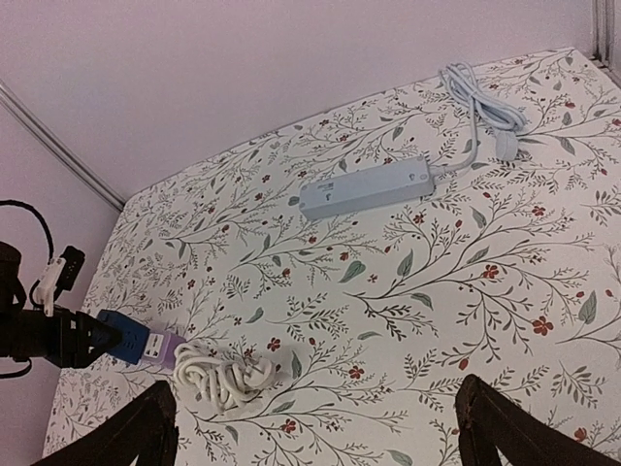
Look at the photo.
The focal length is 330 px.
To be in line with the grey power strip near (x=406, y=180), the fingertips should slide 10.9 centimeters to the right.
Only counting the approach direction, the grey power strip near (x=406, y=180) is forward of the fingertip plane by 29.7 centimeters.
